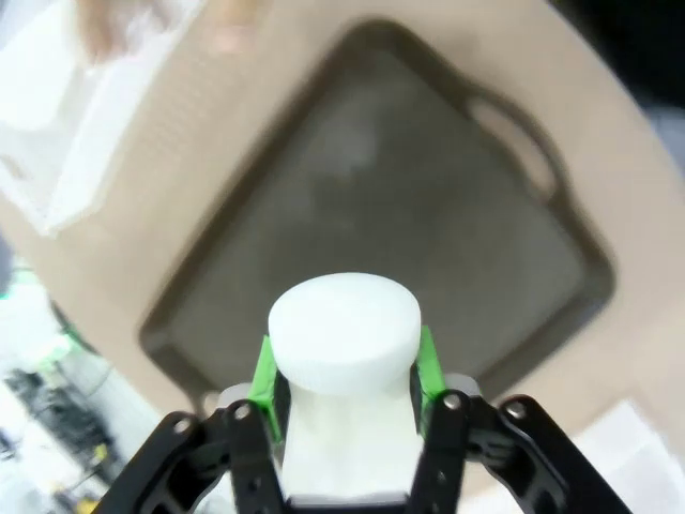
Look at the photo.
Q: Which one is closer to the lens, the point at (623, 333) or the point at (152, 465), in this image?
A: the point at (152, 465)
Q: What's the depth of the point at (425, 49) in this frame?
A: 25.3cm
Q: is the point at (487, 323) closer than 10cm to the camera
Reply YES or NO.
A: NO
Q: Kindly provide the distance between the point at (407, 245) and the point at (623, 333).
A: 22.9cm
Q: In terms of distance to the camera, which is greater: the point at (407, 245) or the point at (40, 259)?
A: the point at (40, 259)
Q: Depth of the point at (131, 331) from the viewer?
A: 40.9cm
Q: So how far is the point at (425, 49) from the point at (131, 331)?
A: 42.2cm
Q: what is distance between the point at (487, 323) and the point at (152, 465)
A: 29.3cm
